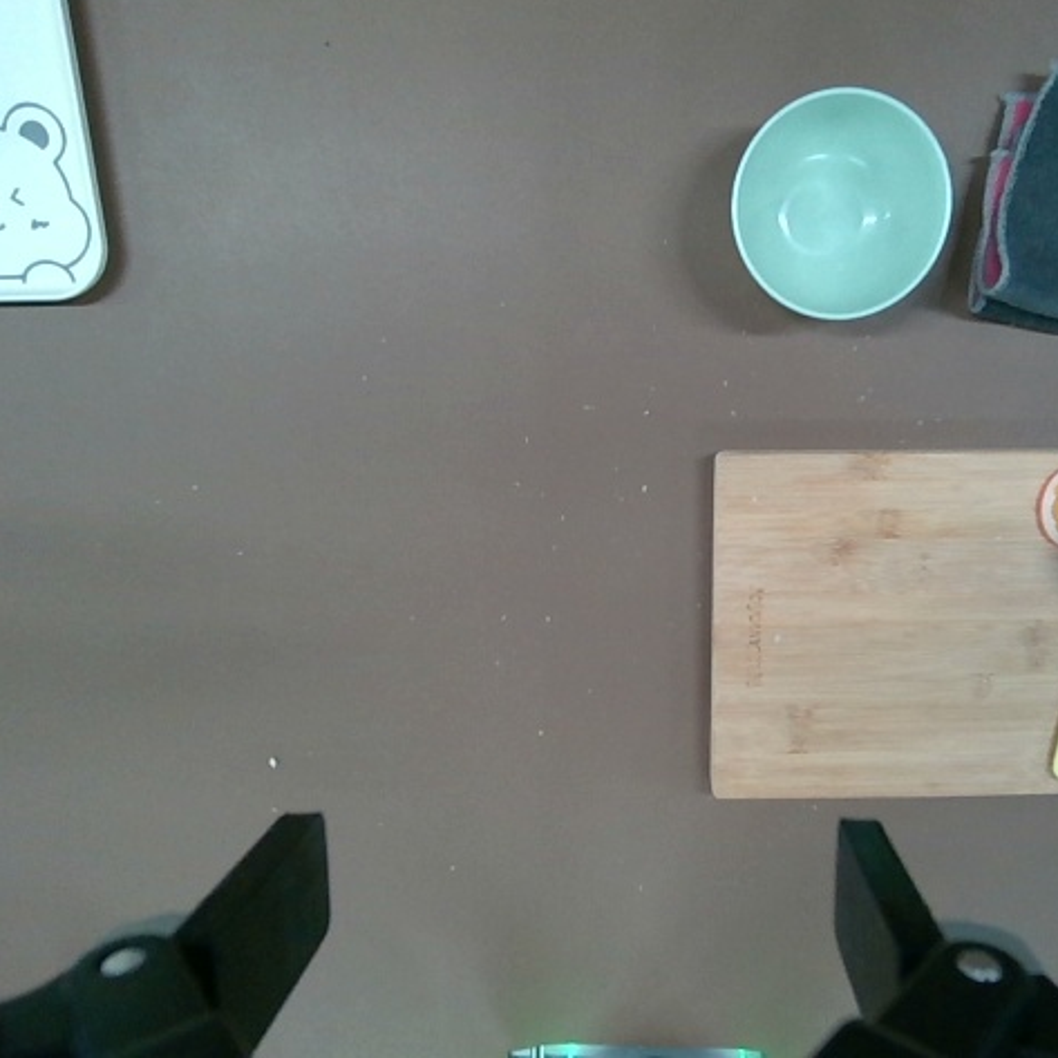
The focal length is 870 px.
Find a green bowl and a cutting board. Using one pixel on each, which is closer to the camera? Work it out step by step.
Green bowl: pixel (844, 175), depth ≈ 49.9 cm
Cutting board: pixel (898, 611), depth ≈ 56.4 cm
Compare the depths: 49.9 < 56.4
Closer to the camera: green bowl
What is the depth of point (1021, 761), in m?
0.59
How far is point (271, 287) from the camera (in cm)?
53.0
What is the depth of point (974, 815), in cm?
61.1
